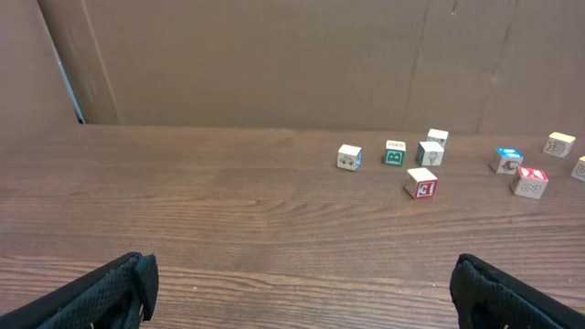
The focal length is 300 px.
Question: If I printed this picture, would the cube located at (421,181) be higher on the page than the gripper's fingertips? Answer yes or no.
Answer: yes

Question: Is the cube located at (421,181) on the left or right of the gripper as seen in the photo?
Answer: right

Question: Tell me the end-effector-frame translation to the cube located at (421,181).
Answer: right 17.0 cm, down 12.1 cm and forward 27.5 cm

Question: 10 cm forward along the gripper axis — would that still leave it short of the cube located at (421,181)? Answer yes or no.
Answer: yes

